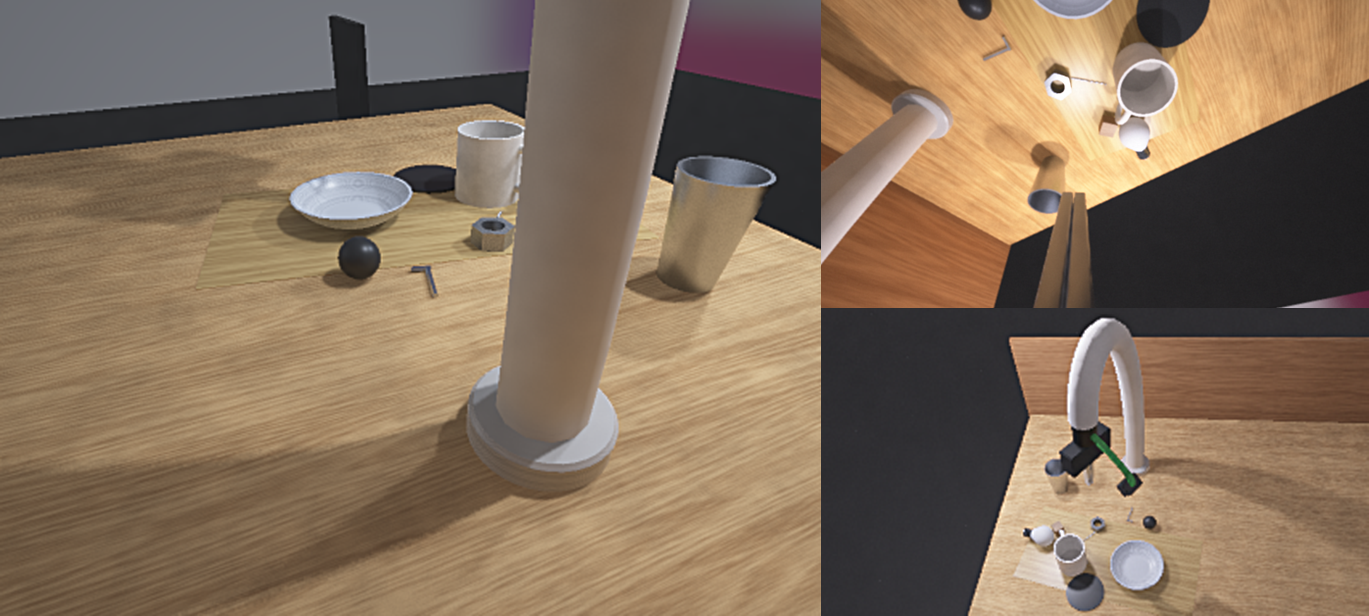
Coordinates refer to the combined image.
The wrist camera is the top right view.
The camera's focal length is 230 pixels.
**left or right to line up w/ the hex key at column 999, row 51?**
Left

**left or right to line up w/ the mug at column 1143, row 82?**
Right

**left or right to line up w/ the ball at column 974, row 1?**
Left

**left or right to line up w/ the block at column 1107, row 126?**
Right

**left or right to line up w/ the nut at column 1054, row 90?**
Left

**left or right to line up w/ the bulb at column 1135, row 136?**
Right

